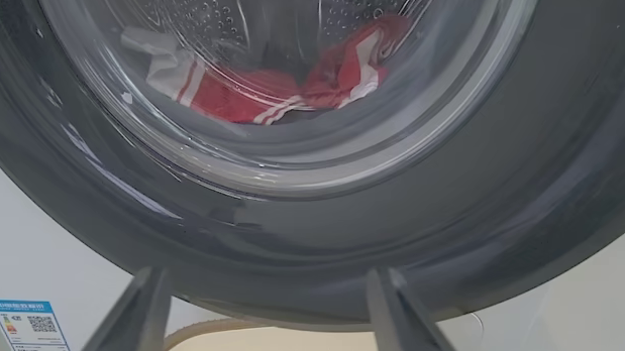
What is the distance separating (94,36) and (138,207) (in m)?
0.123

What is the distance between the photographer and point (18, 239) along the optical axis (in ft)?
1.311

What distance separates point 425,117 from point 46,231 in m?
0.319

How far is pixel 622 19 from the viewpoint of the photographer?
0.304 meters

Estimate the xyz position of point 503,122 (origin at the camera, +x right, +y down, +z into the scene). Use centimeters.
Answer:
(13.1, -3.6, 35.5)

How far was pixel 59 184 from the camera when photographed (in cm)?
33.6

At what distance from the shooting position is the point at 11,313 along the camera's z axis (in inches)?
17.51

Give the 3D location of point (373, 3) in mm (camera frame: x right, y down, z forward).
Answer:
(45, -129, 392)

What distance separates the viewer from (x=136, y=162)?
0.348 metres

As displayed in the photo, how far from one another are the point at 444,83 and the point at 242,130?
156 millimetres

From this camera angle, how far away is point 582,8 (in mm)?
321

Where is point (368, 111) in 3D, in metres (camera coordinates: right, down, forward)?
(0.043, -0.050, 0.402)

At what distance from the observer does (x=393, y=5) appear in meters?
0.391

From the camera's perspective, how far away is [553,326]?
687 mm

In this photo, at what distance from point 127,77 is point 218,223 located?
128mm

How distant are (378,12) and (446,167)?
13.1 cm

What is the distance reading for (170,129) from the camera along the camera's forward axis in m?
0.372

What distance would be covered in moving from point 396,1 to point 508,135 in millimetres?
131
